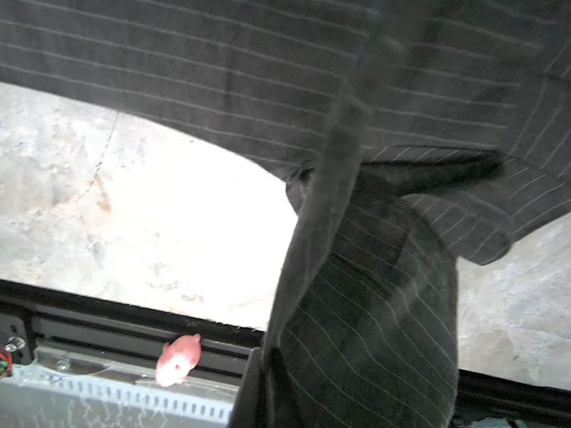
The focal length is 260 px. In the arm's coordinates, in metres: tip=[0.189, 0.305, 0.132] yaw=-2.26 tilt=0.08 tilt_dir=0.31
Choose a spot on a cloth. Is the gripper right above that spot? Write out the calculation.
Cloth: at (430, 108)
Going straight down, the gripper lands at: (270, 211)
Offset right in the image: about 0.102 m
Offset up in the image: about 0.073 m
Image right, in the arm's axes = (cos(yaw), sin(yaw)) = (cos(-2.26), sin(-2.26)) = (-0.636, -0.772)
Image up, in the arm's axes = (-sin(yaw), cos(yaw)) = (0.772, -0.636)
Move = offset right * image right + offset up * image up = 0.102 * (-0.636, -0.772) + 0.073 * (0.772, -0.636) = (-0.009, -0.125) m
Goal = tip + move = (0.189, 0.305) + (-0.009, -0.125) = (0.180, 0.180) m
Length of the move = sqrt((-0.009)^2 + (-0.125)^2) = 0.125 m
Lined up (within 0.02 m)? 0.125 >= 0.02, so no
